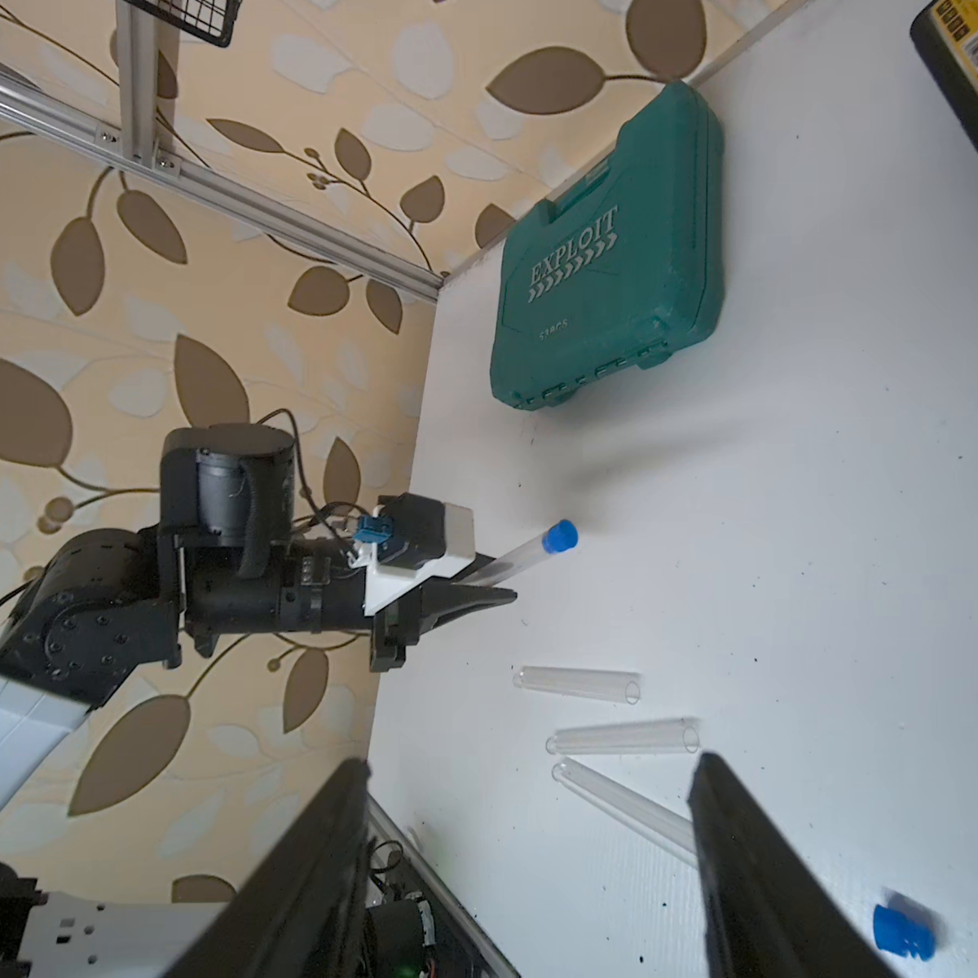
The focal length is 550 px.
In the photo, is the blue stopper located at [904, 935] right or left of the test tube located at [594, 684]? right
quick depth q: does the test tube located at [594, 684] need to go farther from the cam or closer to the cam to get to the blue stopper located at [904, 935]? closer
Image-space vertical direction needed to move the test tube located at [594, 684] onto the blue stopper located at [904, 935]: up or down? down
